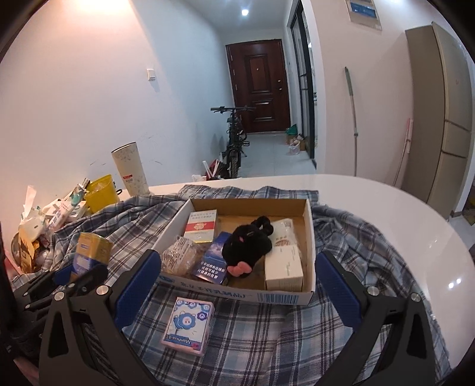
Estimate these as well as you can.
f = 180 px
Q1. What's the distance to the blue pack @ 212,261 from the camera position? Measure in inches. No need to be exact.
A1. I'd estimate 10 in.

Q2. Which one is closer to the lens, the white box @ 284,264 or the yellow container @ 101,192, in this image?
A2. The nearer one is the white box.

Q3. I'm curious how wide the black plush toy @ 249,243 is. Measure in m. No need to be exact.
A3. Probably around 0.05 m.

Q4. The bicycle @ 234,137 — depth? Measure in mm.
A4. Roughly 2383 mm.

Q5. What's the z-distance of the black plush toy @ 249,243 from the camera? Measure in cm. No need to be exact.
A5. 22 cm, roughly.

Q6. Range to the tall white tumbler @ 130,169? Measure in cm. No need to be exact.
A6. 45 cm from the camera.

